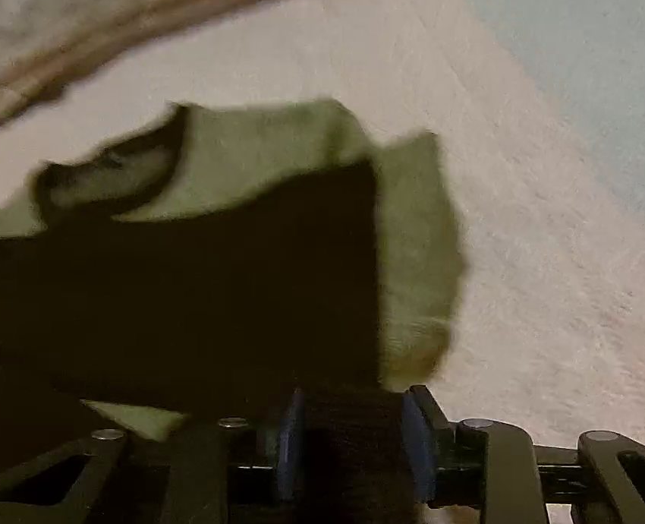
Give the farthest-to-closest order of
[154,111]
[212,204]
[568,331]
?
[154,111] → [212,204] → [568,331]

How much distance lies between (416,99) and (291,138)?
7.8 cm

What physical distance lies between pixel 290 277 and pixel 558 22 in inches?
9.60

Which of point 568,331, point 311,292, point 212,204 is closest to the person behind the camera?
point 568,331

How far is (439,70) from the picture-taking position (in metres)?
0.328

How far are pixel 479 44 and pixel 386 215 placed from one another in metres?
0.159

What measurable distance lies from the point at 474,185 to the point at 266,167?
0.109 metres

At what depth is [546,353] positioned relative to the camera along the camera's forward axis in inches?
7.74

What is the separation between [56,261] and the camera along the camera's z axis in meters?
0.325

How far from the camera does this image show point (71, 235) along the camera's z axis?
0.334m

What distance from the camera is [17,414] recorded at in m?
0.251

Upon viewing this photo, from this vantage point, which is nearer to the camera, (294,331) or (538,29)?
(294,331)

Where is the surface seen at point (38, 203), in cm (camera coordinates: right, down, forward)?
(-20.6, -4.1, 37.2)

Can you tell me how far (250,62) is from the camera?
40.9 centimetres

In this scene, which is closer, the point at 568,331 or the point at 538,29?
the point at 568,331

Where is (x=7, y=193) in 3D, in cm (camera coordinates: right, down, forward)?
(-26.5, -5.7, 42.2)

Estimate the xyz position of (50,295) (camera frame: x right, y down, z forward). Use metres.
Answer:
(-0.161, 0.020, 0.308)

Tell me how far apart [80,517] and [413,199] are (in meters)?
0.212

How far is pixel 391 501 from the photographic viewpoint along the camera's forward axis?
6.19 inches

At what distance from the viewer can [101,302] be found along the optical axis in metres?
0.289

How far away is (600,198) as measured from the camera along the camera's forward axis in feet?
0.757

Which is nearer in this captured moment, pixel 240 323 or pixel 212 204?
pixel 240 323

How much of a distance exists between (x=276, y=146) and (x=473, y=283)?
0.134 metres
